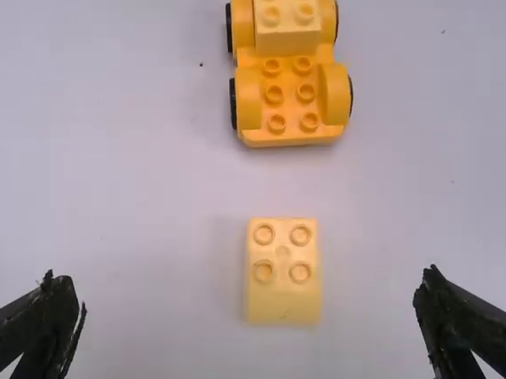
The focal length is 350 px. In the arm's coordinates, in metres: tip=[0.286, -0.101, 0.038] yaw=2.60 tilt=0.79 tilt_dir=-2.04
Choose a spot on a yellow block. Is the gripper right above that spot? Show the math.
Yellow block: pixel (283, 295)
Going straight down, the gripper lands at: (253, 292)
Gap right in the image ≈ 0.012 m
Gap up in the image ≈ -0.001 m
Image right, in the arm's axes = (cos(yaw), sin(yaw)) = (cos(2.60), sin(2.60)) = (-0.857, 0.516)
Image up, in the arm's axes = (-sin(yaw), cos(yaw)) = (-0.516, -0.857)
Move = gap right * image right + gap up * image up = 0.012 * (-0.857, 0.516) + (-0.001) * (-0.516, -0.857) = (-0.010, 0.007) m
Target = tip + move = (0.286, -0.101) + (-0.010, 0.007) = (0.276, -0.094) m
Distance to move = sqrt((-0.010)^2 + 0.007^2) = 0.012 m
Lined up (within 0.02 m)? 0.012 < 0.02, so yes
